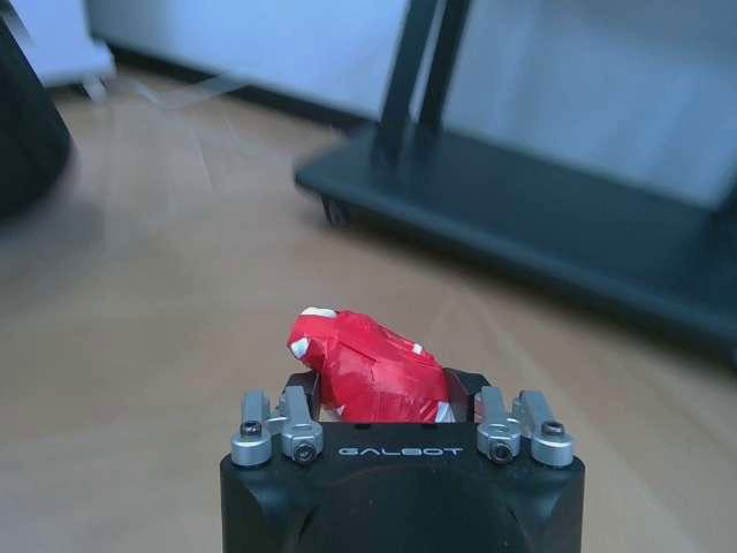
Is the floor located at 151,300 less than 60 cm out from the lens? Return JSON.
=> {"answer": true}
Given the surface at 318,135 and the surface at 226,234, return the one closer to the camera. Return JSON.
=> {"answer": "surface at 226,234"}
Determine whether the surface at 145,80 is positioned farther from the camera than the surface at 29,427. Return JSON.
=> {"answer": true}
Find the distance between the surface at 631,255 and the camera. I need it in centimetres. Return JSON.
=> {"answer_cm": 57}
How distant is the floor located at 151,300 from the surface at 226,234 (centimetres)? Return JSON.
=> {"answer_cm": 16}
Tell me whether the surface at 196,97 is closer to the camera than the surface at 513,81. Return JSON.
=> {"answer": false}
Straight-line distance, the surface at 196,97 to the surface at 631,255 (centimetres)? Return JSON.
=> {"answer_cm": 99}
